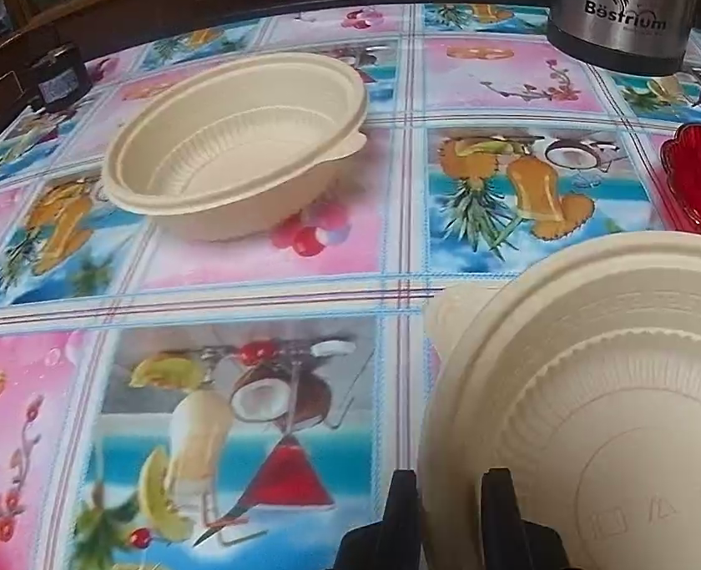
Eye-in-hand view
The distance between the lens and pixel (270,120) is 316 mm.
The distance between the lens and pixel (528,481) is 132 mm.
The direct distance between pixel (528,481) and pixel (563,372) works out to 35 mm.
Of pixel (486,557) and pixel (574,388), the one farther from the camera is pixel (574,388).
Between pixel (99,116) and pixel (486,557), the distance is 465 mm.
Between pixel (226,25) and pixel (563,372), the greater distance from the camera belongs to pixel (226,25).
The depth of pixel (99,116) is 412 mm.
